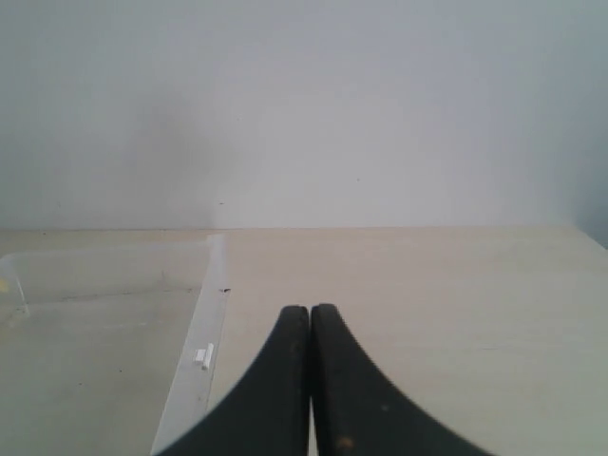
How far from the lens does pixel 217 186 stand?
2.229 feet

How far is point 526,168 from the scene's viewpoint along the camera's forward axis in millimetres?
666

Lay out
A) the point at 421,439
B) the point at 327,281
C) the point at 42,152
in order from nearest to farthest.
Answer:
1. the point at 421,439
2. the point at 327,281
3. the point at 42,152

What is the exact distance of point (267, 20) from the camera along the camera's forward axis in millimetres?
570

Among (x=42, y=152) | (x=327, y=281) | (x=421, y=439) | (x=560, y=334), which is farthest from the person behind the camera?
(x=42, y=152)

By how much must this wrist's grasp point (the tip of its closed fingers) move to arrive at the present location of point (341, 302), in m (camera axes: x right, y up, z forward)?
(0.043, -0.072, 0.408)

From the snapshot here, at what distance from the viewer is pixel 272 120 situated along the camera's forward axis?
630 mm

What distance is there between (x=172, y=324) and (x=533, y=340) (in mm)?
365

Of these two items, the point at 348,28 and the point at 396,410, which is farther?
the point at 348,28

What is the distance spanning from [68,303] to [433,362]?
1.301 feet

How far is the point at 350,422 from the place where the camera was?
6.8 centimetres

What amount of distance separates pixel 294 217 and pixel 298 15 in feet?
0.92

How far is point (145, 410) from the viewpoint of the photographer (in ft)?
1.26

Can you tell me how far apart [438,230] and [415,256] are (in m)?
0.10

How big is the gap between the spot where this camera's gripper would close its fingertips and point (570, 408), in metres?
0.36

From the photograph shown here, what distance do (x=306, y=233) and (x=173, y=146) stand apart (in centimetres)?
22.7

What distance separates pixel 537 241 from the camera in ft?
2.19

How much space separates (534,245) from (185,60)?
53.2cm

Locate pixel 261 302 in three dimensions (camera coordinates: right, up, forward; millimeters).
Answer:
(-46, -106, 529)

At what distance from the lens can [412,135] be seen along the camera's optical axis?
642mm

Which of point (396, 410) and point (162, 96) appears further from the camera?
point (162, 96)

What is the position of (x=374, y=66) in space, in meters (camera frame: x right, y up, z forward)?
(0.092, 0.182, 0.596)

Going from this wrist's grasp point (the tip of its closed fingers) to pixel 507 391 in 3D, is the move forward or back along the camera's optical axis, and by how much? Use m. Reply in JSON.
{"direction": "forward", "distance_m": 0.281}

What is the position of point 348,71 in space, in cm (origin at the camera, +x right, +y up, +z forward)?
(5.9, 17.6, 60.0)

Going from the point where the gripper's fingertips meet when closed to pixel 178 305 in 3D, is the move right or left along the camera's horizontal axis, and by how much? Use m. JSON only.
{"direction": "left", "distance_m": 0.140}

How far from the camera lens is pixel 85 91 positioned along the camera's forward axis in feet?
2.01

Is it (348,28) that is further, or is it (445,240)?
(445,240)
